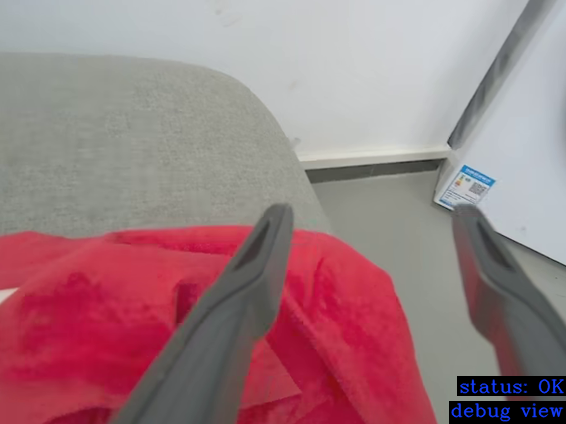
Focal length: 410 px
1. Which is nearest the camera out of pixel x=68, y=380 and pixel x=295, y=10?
pixel x=68, y=380
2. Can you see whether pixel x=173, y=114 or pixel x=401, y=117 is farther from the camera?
pixel x=401, y=117
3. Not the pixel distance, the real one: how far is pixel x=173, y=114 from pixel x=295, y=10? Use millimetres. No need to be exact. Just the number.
280
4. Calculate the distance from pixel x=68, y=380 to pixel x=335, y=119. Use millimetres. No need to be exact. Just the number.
592
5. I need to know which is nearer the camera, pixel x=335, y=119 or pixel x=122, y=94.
pixel x=122, y=94
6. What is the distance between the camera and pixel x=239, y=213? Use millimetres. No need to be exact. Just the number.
277
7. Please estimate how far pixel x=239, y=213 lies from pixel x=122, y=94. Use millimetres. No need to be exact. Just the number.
143
